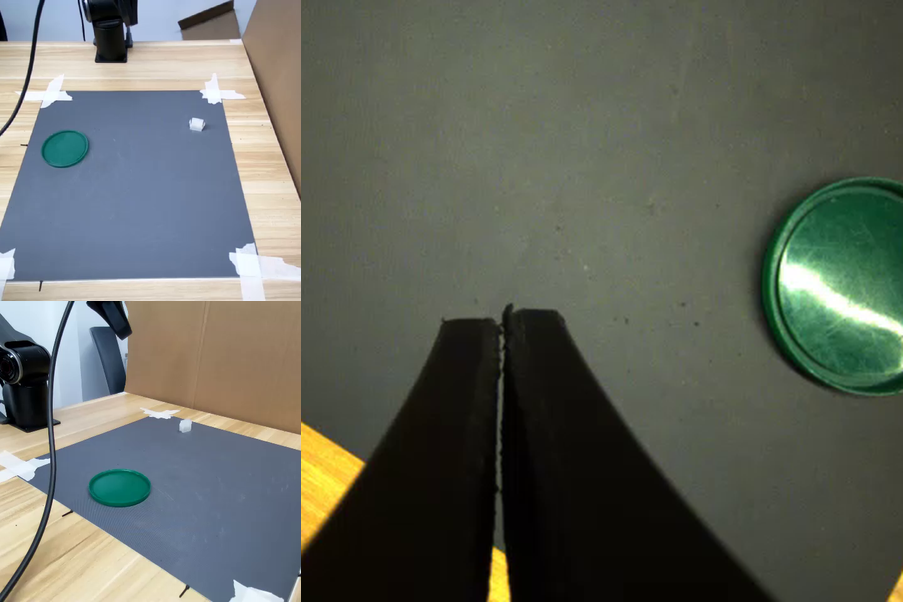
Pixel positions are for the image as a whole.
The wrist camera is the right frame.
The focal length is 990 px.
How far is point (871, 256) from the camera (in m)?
0.383
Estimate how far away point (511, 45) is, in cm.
37.3
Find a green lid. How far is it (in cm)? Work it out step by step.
Location: (867, 282)
Endpoints: (867, 179), (867, 394)
Span in pixels = 394 - 179 = 215 px
Physical span: about 8.2 cm
Depth = focal length * physical span / span in pixels = 990 * 8.2 / 215 = 37.8 cm
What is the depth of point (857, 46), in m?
0.396
